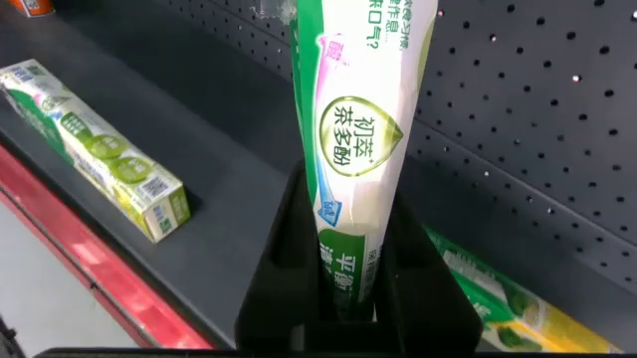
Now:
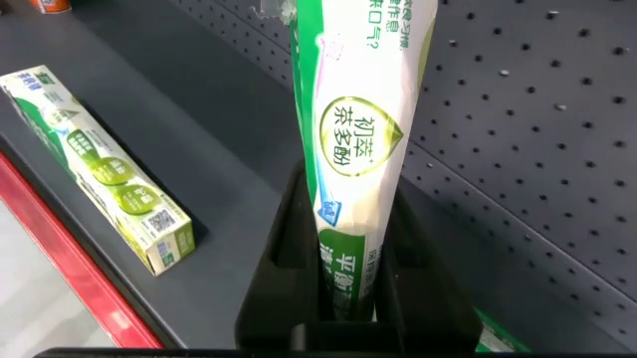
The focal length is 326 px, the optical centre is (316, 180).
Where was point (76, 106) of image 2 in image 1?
[67, 93]
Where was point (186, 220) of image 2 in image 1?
[178, 185]
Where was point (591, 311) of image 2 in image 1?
[574, 248]
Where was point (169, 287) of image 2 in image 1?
[169, 252]
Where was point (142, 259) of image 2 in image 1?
[141, 227]
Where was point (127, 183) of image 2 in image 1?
[121, 156]
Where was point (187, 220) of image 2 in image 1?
[179, 185]
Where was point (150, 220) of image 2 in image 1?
[144, 186]
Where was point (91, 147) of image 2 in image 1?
[84, 127]
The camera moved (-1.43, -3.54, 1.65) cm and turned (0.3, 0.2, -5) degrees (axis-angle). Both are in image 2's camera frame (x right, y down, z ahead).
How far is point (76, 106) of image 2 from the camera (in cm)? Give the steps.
Match in image 1: (67, 93)
Lens distortion: small
Corrected for the turn = (67, 93) rotated by (-0.3, -0.2, 5) degrees = (74, 73)
Disparity in y = 73 − 106 = -33 px
Pixels from centre = 73 − 180 = -107 px
Depth = (focal length × move down − pixels from centre × move ahead) ÷ disparity = (326 × (-3.54) − (-107) × 1.65) ÷ (-33) = (-1154.04 − (-176.55)) ÷ (-33) = -977.49 ÷ (-33) = 29.6 cm
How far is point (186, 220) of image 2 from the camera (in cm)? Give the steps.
Match in image 1: (178, 185)
Lens distortion: small
Corrected for the turn = (178, 185) rotated by (-0.3, -0.2, 5) degrees = (177, 175)
Disparity in y = 175 − 220 = -45 px
Pixels from centre = 175 − 180 = -5 px
Depth = (focal length × move down − pixels from centre × move ahead) ÷ disparity = (326 × (-3.54) − (-5) × 1.65) ÷ (-45) = (-1154.04 − (-8.25)) ÷ (-45) = -1145.79 ÷ (-45) = 25.5 cm
